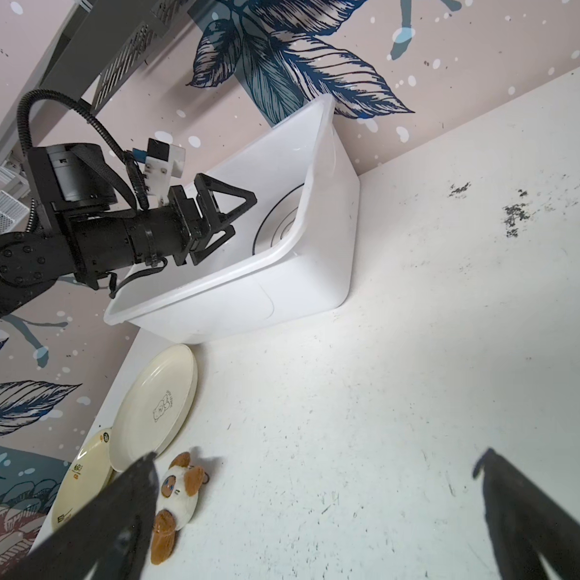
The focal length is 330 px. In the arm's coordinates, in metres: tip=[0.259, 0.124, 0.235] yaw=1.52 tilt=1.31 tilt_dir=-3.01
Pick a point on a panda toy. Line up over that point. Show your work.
Panda toy: pixel (178, 494)
Going straight down, the gripper lands at: (499, 561)
Error right in the picture ≈ -0.324 m
Error up in the picture ≈ 0.079 m
Picture right, in the arm's axes = (cos(yaw), sin(yaw)) = (cos(1.52), sin(1.52)) = (0.051, 0.999)
Picture up, in the arm's axes = (-sin(yaw), cos(yaw)) = (-0.999, 0.051)
Move = error right × picture right + error up × picture up = -0.324 × (0.051, 0.999) + 0.079 × (-0.999, 0.051) = (-0.095, -0.320) m
New position = tip + move = (0.259, 0.124) + (-0.095, -0.320) = (0.164, -0.196) m
Length of the move = √((-0.095)² + (-0.320)²) = 0.334 m
Lined up to begin with (within 0.02 m)? 0.334 ≥ 0.02, so no
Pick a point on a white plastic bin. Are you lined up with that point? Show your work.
White plastic bin: pixel (299, 281)
Going straight down, the gripper lands at: (499, 561)
Error right in the picture ≈ -0.114 m
Error up in the picture ≈ 0.249 m
Picture right, in the arm's axes = (cos(yaw), sin(yaw)) = (cos(1.52), sin(1.52)) = (0.051, 0.999)
Picture up, in the arm's axes = (-sin(yaw), cos(yaw)) = (-0.999, 0.051)
Move = error right × picture right + error up × picture up = -0.114 × (0.051, 0.999) + 0.249 × (-0.999, 0.051) = (-0.255, -0.101) m
New position = tip + move = (0.259, 0.124) + (-0.255, -0.101) = (0.004, 0.023) m
Length of the move = √((-0.255)² + (-0.101)²) = 0.274 m
Lined up (within 0.02 m)? 0.274 ≥ 0.02, so no
